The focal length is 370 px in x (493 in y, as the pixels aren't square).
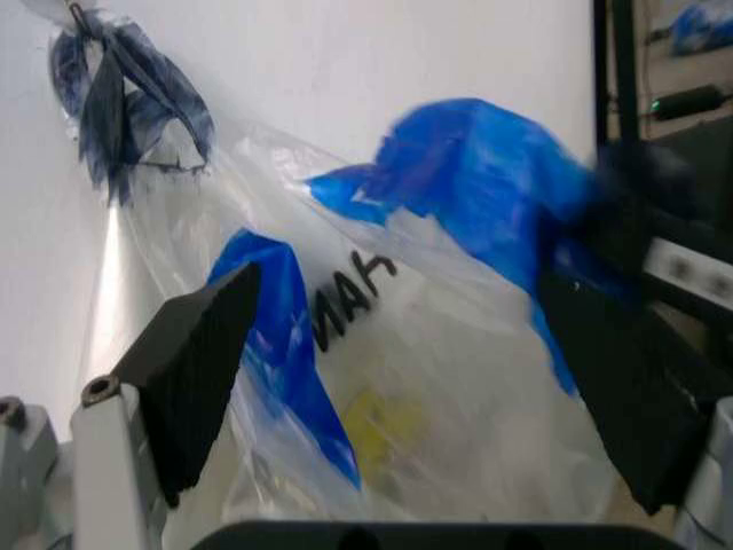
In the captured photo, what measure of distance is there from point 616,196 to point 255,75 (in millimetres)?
206

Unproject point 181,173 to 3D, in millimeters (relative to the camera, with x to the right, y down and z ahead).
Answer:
(-103, -44, 208)

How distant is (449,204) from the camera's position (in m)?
0.156

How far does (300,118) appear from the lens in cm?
25.8

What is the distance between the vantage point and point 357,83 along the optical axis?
278mm

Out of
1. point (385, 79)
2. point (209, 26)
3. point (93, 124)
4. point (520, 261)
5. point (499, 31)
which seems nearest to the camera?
point (520, 261)

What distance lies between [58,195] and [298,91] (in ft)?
0.475

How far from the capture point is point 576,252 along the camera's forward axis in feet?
0.480

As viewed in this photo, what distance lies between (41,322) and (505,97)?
386 millimetres

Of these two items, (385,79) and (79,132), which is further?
(385,79)

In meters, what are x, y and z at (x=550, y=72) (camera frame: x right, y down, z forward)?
(0.201, -0.165, 0.400)

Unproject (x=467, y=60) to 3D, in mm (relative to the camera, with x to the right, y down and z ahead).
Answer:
(93, -146, 334)

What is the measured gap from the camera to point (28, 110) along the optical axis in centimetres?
18.2

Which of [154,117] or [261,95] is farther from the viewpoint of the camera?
[261,95]

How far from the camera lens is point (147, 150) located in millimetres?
193

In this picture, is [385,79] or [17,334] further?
[385,79]

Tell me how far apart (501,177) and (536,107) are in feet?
0.964

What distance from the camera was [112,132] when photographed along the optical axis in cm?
18.2

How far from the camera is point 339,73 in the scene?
0.269 meters

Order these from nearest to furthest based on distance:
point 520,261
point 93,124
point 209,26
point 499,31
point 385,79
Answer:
point 520,261 < point 93,124 < point 209,26 < point 385,79 < point 499,31

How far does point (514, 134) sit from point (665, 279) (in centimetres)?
6.6

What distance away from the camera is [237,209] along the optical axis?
23.4 cm

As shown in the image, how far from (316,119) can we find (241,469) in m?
0.187
